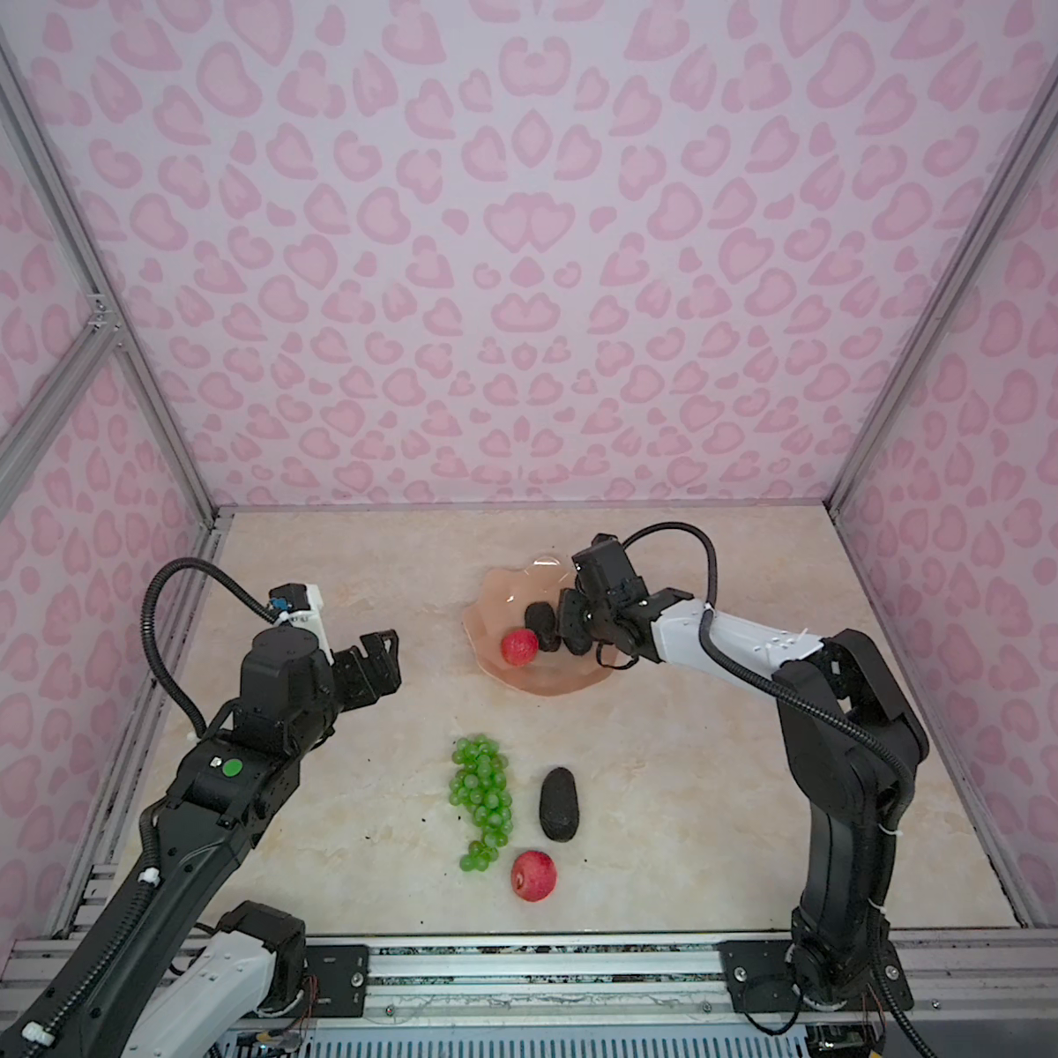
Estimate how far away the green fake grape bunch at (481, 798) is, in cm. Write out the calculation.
True span: about 15.5 cm
Edge pixels: (471, 736), (491, 861)
Apparent span = sqrt((491 - 471)^2 + (861 - 736)^2) = 127 px
Focal length: about 660 px
Distance = focal length * true span / apparent span = 660 * 15.5 / 127 = 80.6 cm
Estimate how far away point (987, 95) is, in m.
0.77
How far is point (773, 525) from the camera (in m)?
1.21
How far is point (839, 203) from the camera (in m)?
0.87
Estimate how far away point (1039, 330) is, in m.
0.82
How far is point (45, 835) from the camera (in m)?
0.84
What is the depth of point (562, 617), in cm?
89.2
